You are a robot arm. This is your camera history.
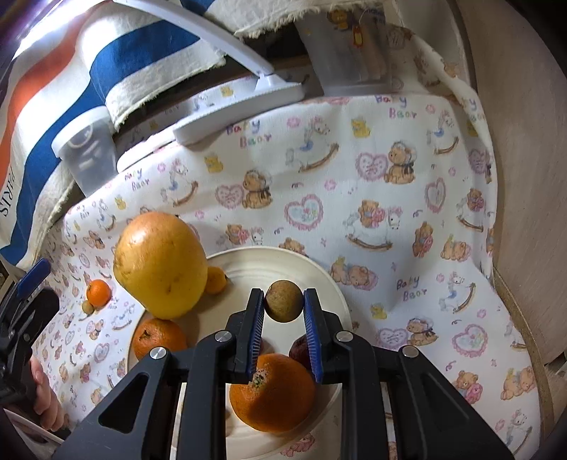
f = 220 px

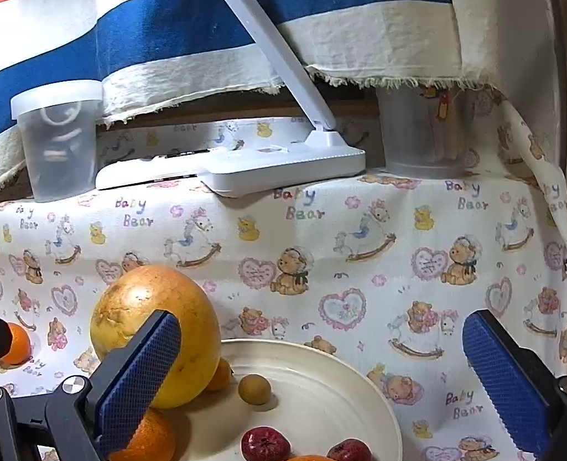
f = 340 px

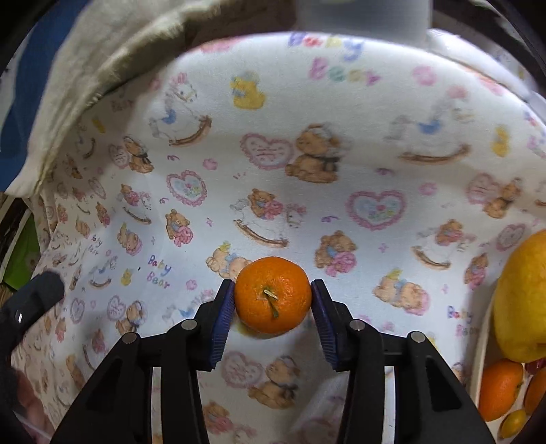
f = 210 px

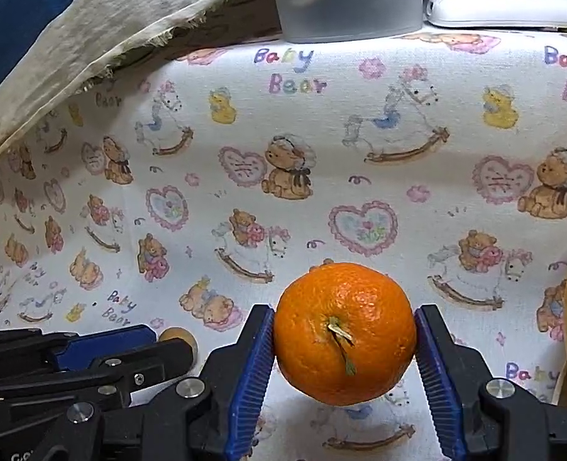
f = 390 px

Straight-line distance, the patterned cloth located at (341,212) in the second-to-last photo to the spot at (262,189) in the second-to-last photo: 5.1 centimetres.
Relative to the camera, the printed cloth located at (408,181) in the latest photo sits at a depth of 17.4 centimetres.
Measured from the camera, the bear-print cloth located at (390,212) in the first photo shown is 17.0 centimetres away.
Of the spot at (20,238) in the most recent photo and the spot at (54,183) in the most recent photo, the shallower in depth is the spot at (54,183) in the most recent photo.
